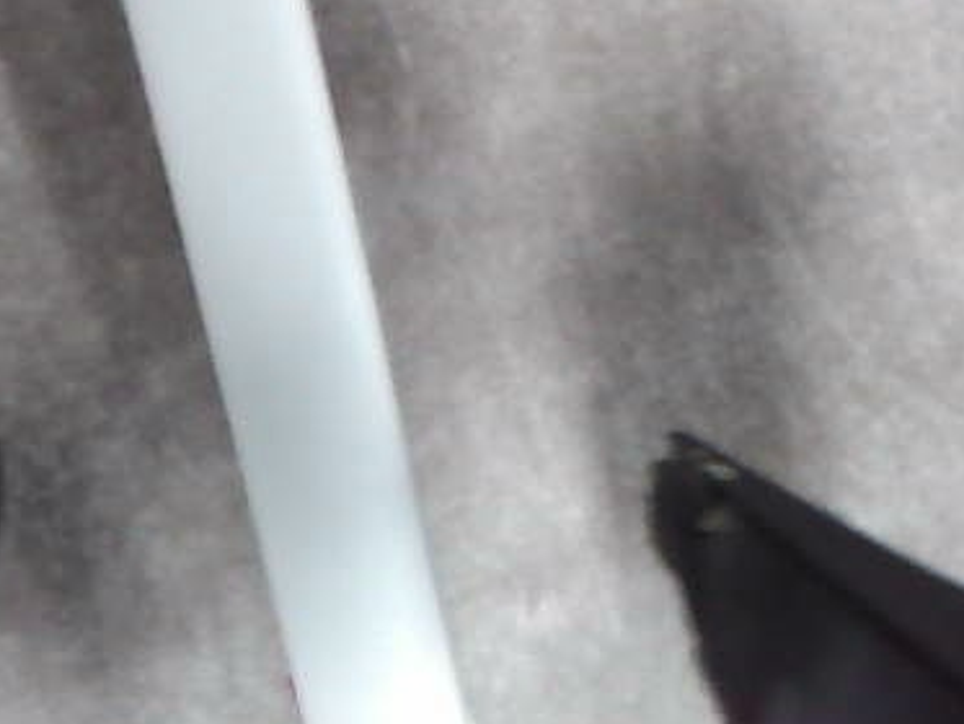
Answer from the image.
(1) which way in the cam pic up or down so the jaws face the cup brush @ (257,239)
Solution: up
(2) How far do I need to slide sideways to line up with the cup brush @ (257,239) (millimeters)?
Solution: 7mm left
